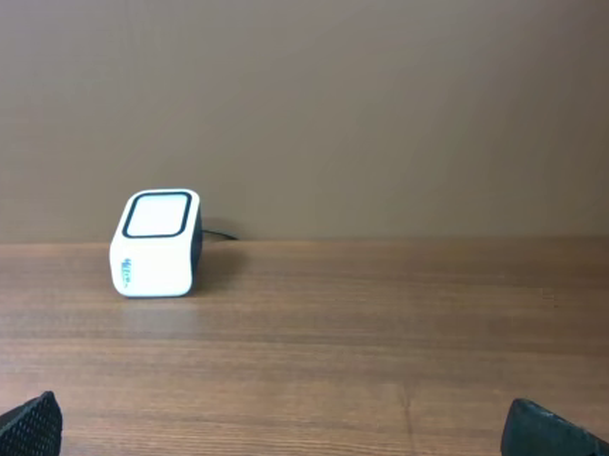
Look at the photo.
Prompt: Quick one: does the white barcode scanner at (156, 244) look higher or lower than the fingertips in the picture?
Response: higher

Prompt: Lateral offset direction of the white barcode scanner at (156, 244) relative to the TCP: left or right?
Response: left

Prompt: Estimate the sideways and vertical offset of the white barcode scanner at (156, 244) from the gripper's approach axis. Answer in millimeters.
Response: left 139 / down 126

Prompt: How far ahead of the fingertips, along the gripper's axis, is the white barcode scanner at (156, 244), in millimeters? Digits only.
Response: 378

